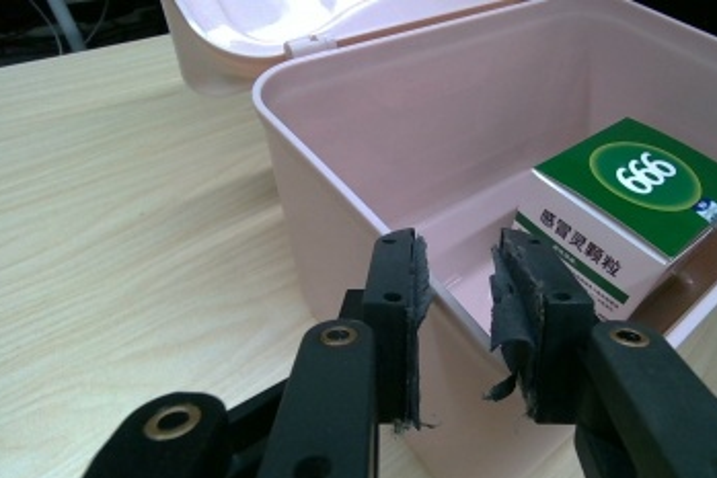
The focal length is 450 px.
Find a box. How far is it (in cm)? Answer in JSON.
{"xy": [631, 195], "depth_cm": 21.0}
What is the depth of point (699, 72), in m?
0.230
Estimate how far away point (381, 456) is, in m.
0.196
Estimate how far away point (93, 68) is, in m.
0.388
